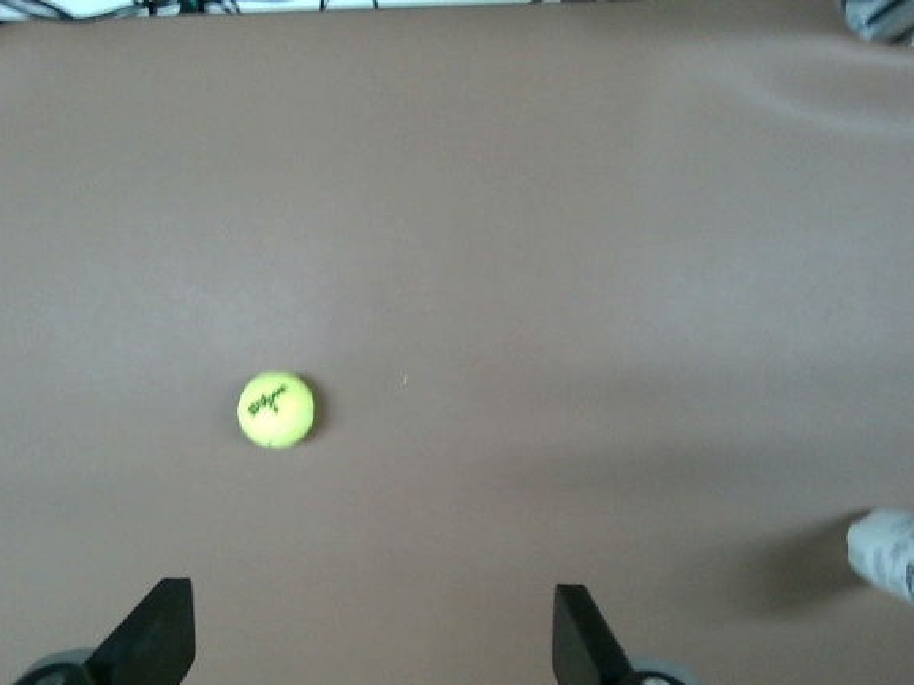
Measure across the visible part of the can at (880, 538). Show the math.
Physical size ≈ 7.9 cm
Edges: (880, 508), (880, 589)
Size in pixels = 589 - 508 = 81 px
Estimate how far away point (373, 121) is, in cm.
58.4
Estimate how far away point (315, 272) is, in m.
0.594
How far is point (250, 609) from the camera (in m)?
0.616
